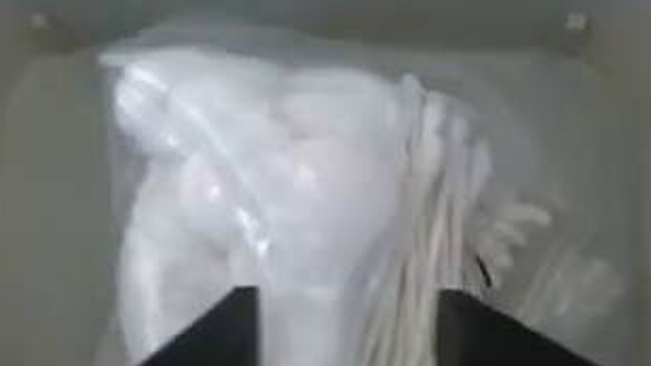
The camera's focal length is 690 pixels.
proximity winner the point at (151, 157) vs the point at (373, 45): The point at (151, 157)
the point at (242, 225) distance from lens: 13 centimetres
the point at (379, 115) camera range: 15 centimetres
